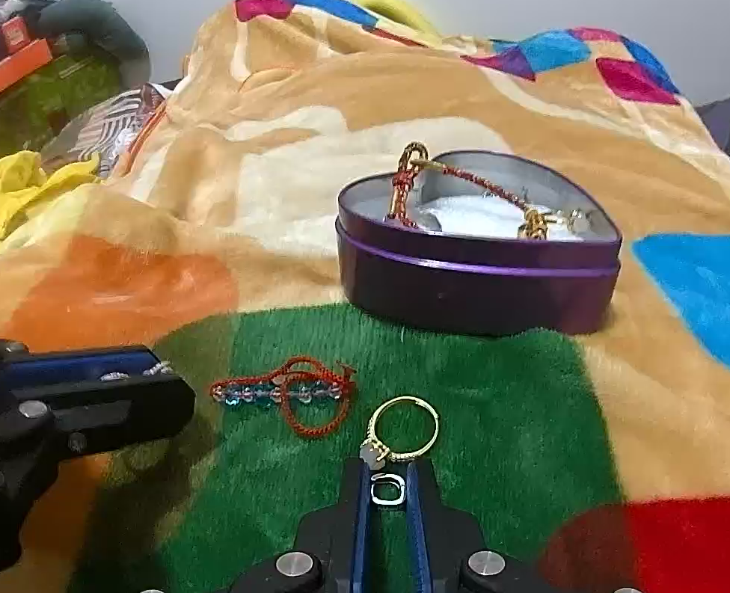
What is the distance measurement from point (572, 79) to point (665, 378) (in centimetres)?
61.0

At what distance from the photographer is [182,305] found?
181mm

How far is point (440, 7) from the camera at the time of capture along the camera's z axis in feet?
3.999

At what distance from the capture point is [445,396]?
0.134 m

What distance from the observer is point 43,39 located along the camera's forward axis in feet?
3.565

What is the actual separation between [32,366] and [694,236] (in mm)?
271

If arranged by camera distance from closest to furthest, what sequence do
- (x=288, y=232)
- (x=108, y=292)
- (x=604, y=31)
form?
(x=108, y=292) → (x=288, y=232) → (x=604, y=31)

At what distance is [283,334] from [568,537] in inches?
4.55

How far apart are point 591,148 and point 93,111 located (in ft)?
4.100

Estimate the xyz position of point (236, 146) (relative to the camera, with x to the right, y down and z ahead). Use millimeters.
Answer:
(-85, -101, 289)

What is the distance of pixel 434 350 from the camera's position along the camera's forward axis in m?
0.148

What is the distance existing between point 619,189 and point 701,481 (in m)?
0.172

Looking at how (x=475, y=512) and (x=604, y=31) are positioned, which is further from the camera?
(x=604, y=31)

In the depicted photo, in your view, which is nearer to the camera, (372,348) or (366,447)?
(366,447)

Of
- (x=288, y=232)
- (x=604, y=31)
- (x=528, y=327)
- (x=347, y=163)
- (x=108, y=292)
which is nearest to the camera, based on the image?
(x=528, y=327)

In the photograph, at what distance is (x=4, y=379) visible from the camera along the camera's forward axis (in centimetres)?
9.3

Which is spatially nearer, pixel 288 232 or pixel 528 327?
pixel 528 327

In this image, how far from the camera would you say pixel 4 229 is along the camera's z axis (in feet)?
1.486

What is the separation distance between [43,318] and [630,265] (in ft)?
0.782

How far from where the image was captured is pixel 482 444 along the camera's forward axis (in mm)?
120

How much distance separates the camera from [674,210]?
20.1cm

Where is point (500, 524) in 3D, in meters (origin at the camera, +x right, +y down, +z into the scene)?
(0.034, 0.056, 0.101)

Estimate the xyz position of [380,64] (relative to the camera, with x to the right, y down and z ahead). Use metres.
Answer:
(0.011, -0.185, 0.333)
